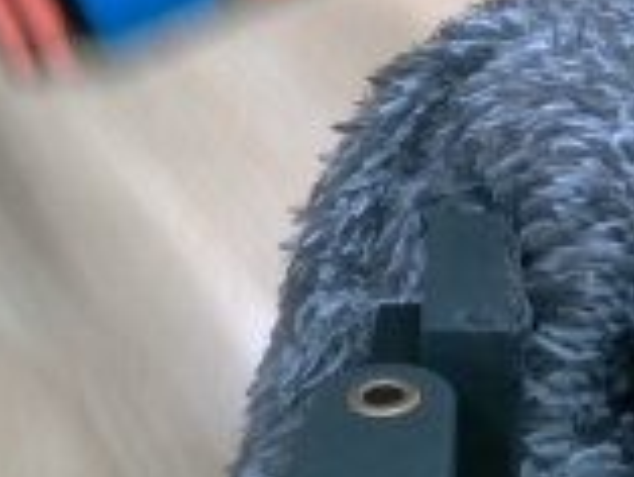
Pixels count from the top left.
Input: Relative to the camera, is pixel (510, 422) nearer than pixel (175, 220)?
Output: yep
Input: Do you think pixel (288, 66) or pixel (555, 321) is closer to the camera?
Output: pixel (555, 321)
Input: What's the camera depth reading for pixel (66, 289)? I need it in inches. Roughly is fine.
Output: about 9 inches
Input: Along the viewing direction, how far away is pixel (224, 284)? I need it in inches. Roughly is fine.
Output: about 9 inches
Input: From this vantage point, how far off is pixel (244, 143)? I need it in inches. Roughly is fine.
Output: about 10 inches
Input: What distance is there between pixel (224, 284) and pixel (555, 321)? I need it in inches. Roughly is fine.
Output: about 6 inches
